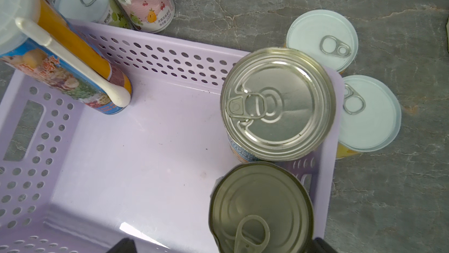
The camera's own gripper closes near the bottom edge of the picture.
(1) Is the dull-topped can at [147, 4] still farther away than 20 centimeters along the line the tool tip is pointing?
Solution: Yep.
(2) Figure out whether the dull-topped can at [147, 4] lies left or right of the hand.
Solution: left
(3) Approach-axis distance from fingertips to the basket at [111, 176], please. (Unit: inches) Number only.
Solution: 5.8
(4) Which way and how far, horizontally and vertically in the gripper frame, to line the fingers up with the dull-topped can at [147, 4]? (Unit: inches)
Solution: left 4.0 / up 5.4
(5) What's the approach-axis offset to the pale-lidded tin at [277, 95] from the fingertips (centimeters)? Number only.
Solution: 7.8
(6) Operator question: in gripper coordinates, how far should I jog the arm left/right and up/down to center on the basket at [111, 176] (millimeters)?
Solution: left 153 / down 61
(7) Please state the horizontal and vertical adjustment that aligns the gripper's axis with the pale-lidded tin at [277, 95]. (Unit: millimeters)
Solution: right 43 / up 58
